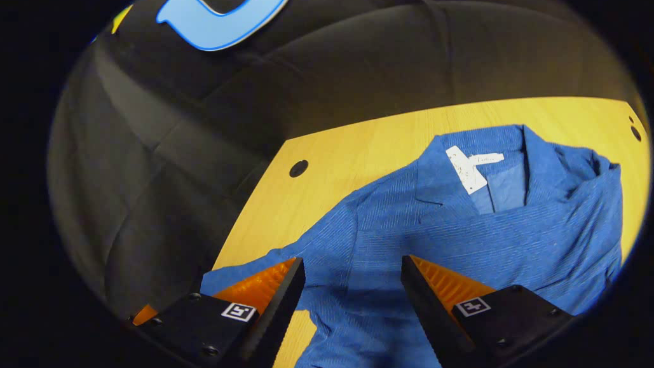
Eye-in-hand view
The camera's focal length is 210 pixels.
**Question:** Has the yellow wooden table seen at [350, 150] got more than 20 centimetres of space between it and the camera? True or false?
**Answer:** True.

**Question:** How far are the yellow wooden table seen at [350, 150] and the blue collared shirt seen at [477, 225] from each other? Answer in a sentence.
**Answer:** They're about 30.0 centimetres apart.

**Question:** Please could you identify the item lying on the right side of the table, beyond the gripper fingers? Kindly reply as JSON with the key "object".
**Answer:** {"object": "blue collared garment"}

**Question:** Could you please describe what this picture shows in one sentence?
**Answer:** A gripper with two dark and orange fingers is held over a blue collared garment spread on a light wooden table, with black fabric behind it.

**Question:** In this picture, how far from the camera is pixel [363, 320]? Answer in a sentence.
**Answer:** The camera is 18.4 centimetres from pixel [363, 320].

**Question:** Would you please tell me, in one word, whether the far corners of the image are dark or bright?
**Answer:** Dark

